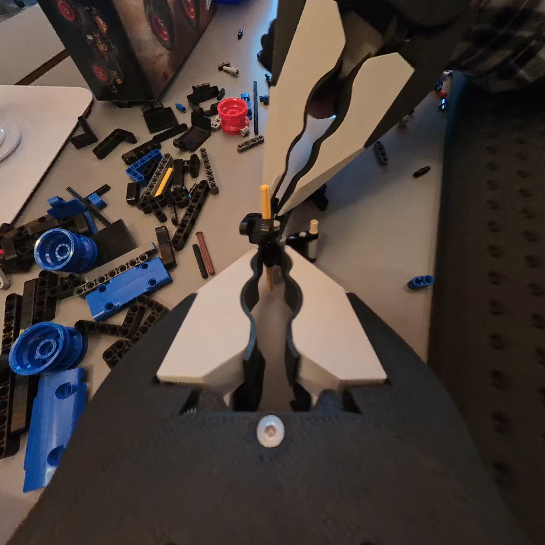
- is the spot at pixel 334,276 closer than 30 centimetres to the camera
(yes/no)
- Yes.
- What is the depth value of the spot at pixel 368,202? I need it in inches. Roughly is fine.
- 8 inches.
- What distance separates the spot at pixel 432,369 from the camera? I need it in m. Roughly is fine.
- 0.14 metres.
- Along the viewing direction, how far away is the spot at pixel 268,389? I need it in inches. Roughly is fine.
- 6 inches.
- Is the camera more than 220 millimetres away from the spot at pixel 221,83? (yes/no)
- Yes.
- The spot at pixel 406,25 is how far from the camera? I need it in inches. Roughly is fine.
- 4 inches.
